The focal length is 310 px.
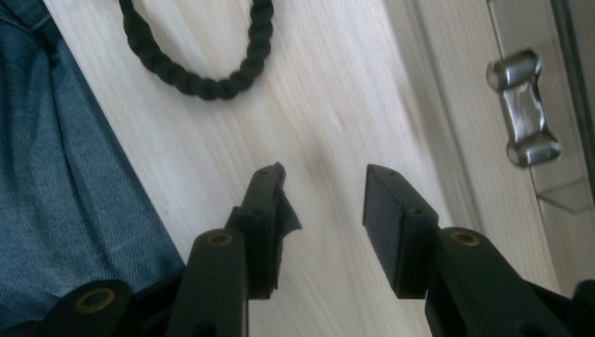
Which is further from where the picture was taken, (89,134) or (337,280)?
(89,134)

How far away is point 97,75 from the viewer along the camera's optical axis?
0.132 metres

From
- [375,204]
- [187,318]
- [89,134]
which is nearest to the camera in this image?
[187,318]

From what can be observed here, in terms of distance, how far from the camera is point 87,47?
0.129 meters

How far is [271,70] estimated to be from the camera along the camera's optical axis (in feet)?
0.434

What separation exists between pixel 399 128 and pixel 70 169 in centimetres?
17.9

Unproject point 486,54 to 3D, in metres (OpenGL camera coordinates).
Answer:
(0.082, 0.050, -0.131)

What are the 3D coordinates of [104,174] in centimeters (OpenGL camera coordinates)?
(-11.1, -0.4, -17.4)

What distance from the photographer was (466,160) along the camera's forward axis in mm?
141

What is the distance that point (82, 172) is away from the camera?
17.3 centimetres

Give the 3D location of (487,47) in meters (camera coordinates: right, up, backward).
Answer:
(0.082, 0.052, -0.131)

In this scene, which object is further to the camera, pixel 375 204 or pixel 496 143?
pixel 496 143

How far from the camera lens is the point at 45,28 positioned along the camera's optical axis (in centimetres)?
20.6

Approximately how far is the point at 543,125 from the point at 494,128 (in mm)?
50

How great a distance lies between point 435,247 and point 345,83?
0.280 ft

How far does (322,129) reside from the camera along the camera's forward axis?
0.138 meters

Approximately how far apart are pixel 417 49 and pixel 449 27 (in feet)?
0.053

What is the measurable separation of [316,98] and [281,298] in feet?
0.329

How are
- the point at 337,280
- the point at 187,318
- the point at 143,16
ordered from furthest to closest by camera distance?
the point at 337,280 > the point at 143,16 > the point at 187,318

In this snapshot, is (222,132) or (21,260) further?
(21,260)

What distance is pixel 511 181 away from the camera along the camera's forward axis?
144 mm

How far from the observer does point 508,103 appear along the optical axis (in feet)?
0.304

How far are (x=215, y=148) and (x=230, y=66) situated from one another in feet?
0.120
